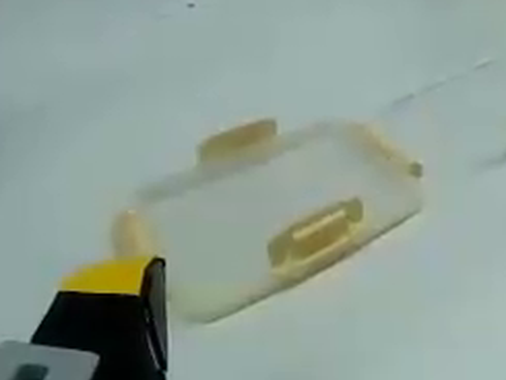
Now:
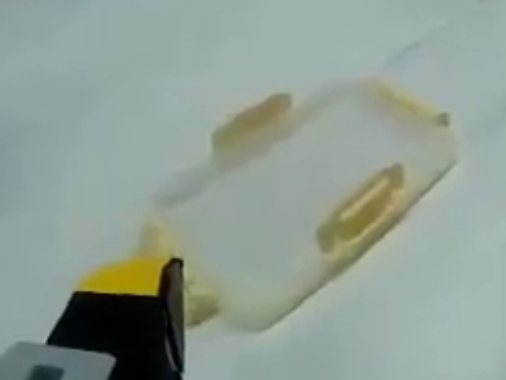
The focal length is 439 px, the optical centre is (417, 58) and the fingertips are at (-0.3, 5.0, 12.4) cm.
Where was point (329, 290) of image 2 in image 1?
[277, 300]
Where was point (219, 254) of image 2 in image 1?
[185, 251]
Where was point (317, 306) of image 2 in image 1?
[263, 312]
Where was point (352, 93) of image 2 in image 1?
[336, 133]
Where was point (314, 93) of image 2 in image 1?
[303, 127]
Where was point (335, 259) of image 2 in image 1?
[285, 274]
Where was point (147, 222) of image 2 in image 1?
[124, 209]
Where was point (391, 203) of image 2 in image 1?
[347, 234]
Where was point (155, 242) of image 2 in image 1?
[130, 230]
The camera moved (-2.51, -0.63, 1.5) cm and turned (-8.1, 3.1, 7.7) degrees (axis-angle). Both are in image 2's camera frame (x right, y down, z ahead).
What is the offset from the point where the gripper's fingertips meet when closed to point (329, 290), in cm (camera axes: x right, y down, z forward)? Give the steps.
In image 1: (277, 300)
Lens distortion: too large to triangulate
Depth ≈ 18.7 cm
Right of the camera ≈ -4.2 cm
Down from the camera ≈ 11.2 cm
Offset = (right, down, depth) − fingertips = (-4.2, 11.2, 18.7) − (-0.3, 5.0, 12.4) = (-3.9, 6.2, 6.3) cm
Between the fingers? no
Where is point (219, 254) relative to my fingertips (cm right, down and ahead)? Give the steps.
In image 1: (185, 251)
Lens distortion: too large to triangulate
Depth ≈ 19.7 cm
Right of the camera ≈ -10.4 cm
Down from the camera ≈ 10.3 cm
Offset = (right, down, depth) − fingertips = (-10.4, 10.3, 19.7) − (-0.3, 5.0, 12.4) = (-10.1, 5.3, 7.3) cm
Between the fingers? no
